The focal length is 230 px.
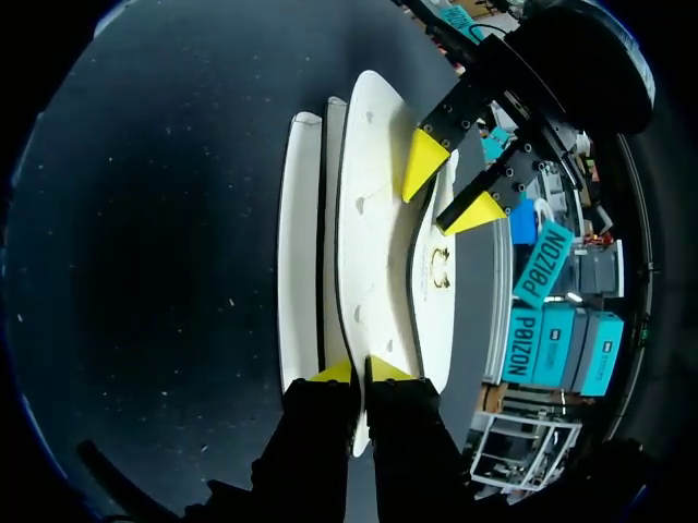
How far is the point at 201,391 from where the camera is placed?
85 mm

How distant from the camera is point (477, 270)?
1.237 ft

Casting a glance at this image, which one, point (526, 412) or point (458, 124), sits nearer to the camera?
point (458, 124)

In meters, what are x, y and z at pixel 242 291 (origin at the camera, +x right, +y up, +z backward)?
(-0.060, -0.011, -0.106)

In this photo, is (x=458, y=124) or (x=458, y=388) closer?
(x=458, y=124)

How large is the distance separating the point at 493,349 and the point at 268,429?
999 mm

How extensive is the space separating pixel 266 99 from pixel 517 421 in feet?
10.456

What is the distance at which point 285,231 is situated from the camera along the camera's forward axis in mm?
122

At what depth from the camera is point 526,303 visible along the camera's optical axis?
0.798 m

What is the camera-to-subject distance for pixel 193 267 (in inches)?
3.44

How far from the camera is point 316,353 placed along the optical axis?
0.414 ft

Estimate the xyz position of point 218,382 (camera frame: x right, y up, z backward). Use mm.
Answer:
(-74, -58, -93)

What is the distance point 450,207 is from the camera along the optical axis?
0.130 m

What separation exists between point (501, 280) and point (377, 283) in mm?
922

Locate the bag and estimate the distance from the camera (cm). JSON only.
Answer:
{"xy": [371, 240], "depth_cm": 10.8}

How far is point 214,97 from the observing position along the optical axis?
3.24 inches

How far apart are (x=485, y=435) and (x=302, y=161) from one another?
3420 millimetres

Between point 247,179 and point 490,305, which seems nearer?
point 247,179
